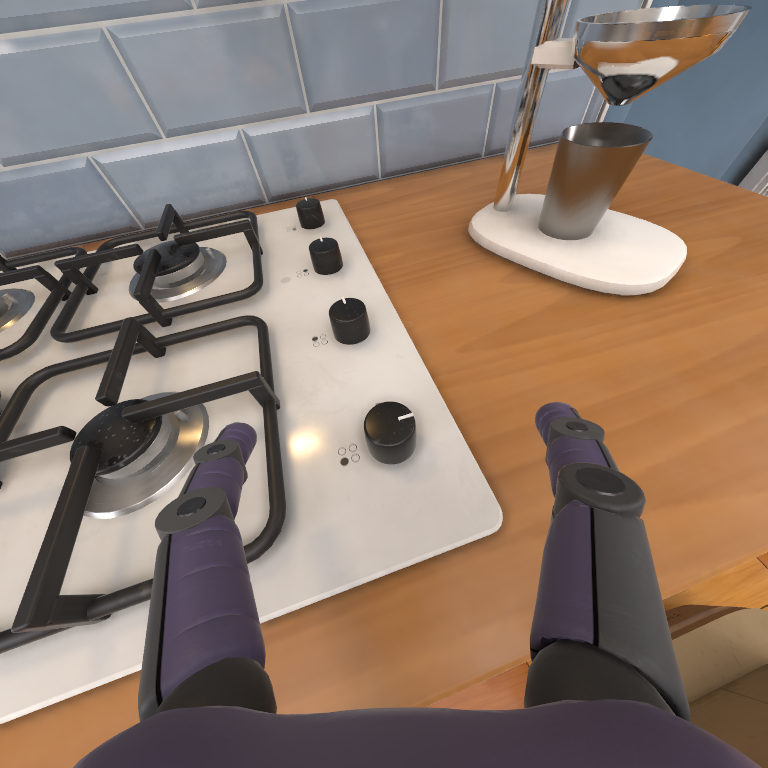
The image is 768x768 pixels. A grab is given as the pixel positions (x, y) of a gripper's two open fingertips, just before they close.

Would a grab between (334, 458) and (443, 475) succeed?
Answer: No

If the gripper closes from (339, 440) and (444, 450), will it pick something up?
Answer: Yes

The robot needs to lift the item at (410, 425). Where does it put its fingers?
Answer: [[352, 443], [430, 433]]

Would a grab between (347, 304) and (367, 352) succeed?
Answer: Yes

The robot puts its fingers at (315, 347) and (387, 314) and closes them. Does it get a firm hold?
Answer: Yes

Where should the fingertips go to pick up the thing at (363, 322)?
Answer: [[322, 334], [379, 322]]

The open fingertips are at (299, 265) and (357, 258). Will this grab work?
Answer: Yes

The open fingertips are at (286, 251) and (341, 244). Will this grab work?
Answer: No

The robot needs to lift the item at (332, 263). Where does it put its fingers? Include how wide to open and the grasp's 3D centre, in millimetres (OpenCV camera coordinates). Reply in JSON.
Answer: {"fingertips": [[304, 268], [350, 258]], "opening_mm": 55, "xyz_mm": [-67, -143, 333]}

